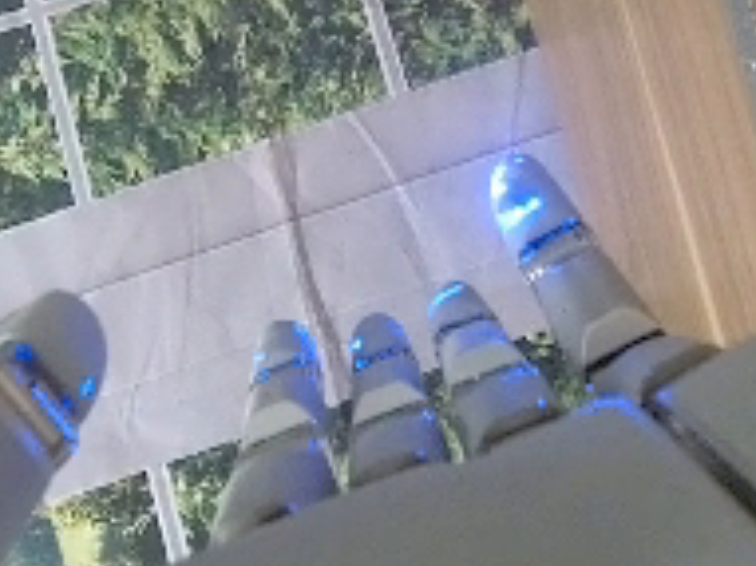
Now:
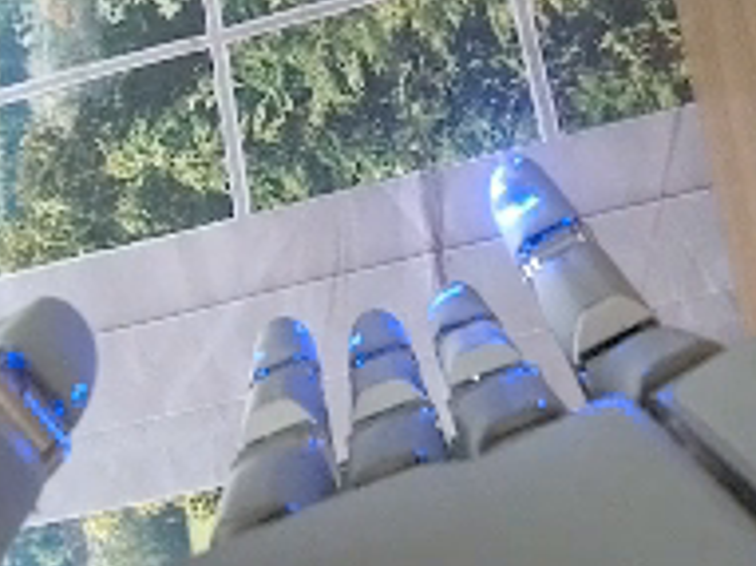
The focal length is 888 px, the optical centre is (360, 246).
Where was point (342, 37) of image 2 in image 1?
[174, 2]
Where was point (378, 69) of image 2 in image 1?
[215, 34]
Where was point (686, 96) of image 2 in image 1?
[529, 41]
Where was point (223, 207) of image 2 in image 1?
[62, 196]
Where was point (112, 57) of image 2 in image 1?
out of view
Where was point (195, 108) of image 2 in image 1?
[20, 90]
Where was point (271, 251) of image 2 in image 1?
[119, 238]
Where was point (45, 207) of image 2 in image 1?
out of view
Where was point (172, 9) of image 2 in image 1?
out of view
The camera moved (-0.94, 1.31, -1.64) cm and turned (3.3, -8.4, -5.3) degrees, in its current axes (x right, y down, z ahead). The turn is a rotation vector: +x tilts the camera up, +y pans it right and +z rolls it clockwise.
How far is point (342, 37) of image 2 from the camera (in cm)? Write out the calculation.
Match in image 1: (174, 2)
Lens distortion: small, but non-square pixels can throw off triangulation
Estimated depth ≈ 56.0 cm
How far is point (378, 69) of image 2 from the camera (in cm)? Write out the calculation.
Match in image 1: (215, 34)
Lens distortion: small, but non-square pixels can throw off triangulation
Estimated depth ≈ 55.2 cm
